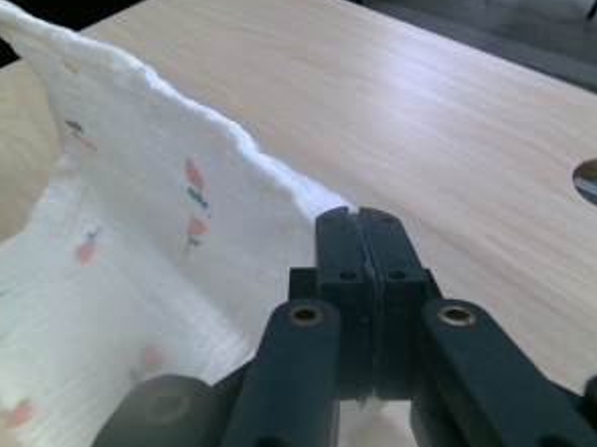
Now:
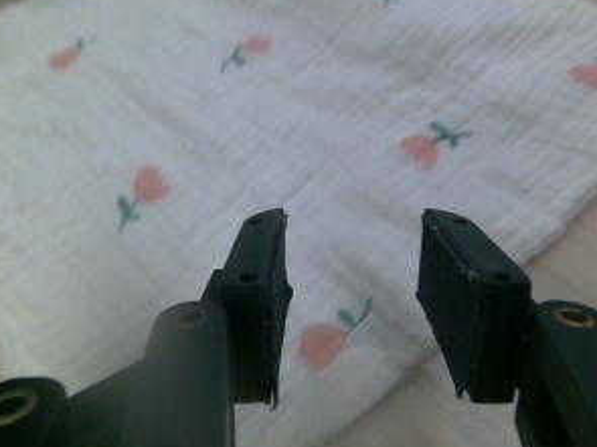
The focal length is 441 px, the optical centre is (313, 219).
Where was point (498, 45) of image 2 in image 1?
hidden
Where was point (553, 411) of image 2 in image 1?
on the gripper
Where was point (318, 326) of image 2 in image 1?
out of view
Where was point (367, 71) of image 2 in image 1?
hidden
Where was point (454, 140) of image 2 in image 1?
hidden
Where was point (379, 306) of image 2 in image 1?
out of view
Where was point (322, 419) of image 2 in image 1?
out of view
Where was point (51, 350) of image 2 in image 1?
out of view
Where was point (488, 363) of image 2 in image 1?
on the gripper
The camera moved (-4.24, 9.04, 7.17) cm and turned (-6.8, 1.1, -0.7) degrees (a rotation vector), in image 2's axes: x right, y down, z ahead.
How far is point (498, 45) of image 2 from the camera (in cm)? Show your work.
Same point in image 1: hidden, so can't triangulate
Depth ≈ 20.0 cm
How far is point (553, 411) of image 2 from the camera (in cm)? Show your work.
Same point in image 1: it moves with the camera, so can't triangulate
Depth ≈ 6.4 cm
